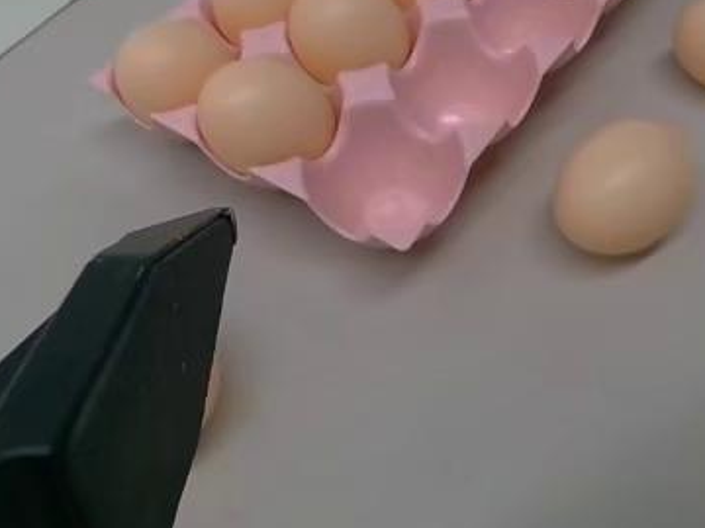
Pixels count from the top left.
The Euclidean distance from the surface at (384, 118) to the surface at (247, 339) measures 79 mm.
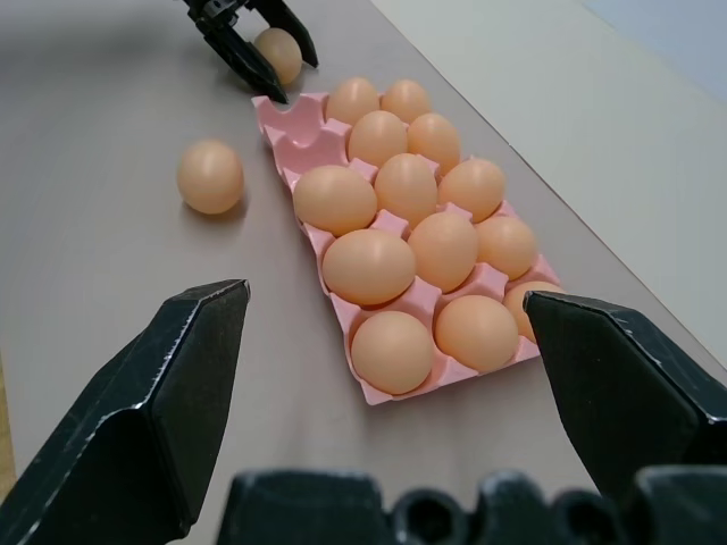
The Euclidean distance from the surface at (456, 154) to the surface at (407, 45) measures 250 mm.
